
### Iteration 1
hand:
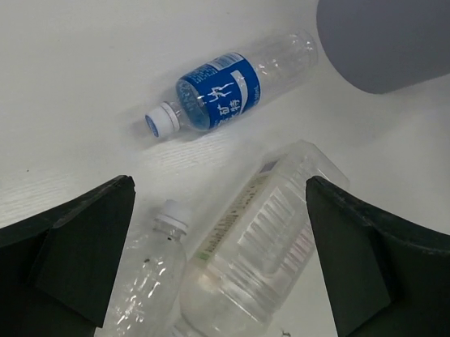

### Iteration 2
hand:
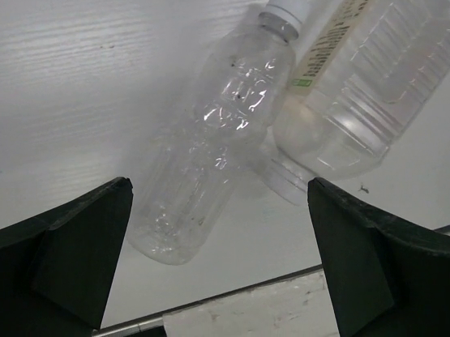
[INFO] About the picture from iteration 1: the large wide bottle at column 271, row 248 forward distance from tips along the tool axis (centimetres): 2.4
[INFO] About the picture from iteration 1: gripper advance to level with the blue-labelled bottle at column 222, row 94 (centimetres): 15.2
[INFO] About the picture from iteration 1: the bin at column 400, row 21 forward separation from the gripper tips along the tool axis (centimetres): 24.3
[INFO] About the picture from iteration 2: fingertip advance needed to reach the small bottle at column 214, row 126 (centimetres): 9.1
